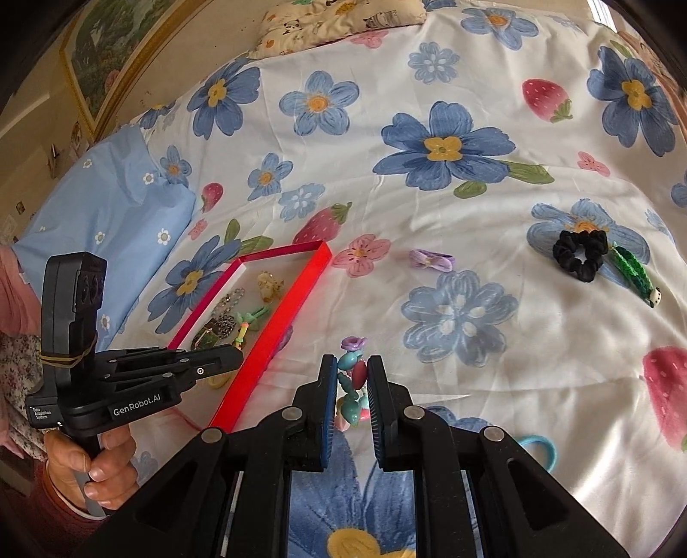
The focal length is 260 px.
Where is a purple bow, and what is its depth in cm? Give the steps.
Position in the image: (421, 258)
Opposite edges: (409, 257), (454, 264)
Size in the image = √((454 - 409)² + (264 - 257)²) = 46 px
True size ≈ 4.8 cm
Distance from the camera = focal length × true size / size in the image = 260 × 4.8 / 46 = 27.1 cm
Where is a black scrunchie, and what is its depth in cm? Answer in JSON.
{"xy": [569, 245], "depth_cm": 19.6}
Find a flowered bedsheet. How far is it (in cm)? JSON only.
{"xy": [480, 132], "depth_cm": 40.9}
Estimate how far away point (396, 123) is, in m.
0.466
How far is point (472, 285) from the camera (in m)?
0.243
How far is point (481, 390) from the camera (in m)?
0.171
